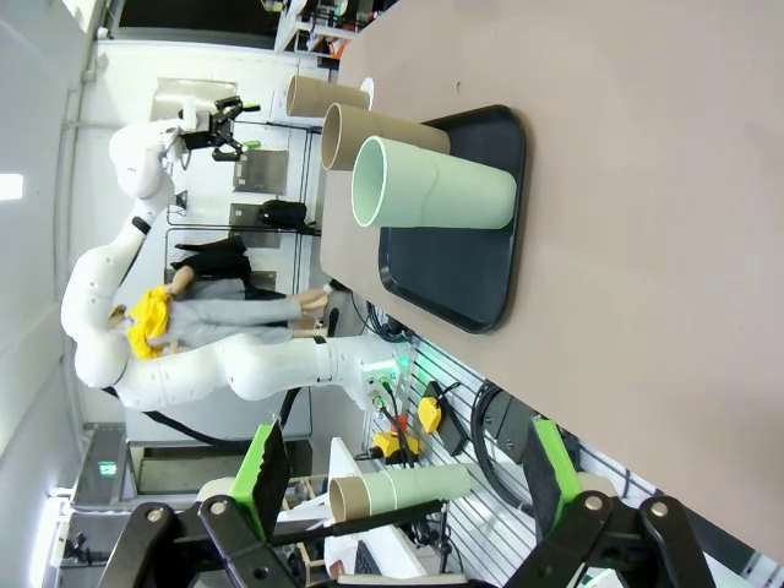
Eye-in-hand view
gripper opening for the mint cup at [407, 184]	7 cm.
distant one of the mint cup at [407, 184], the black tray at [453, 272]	The black tray.
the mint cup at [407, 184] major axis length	17 cm.
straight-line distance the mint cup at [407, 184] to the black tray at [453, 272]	21 cm.
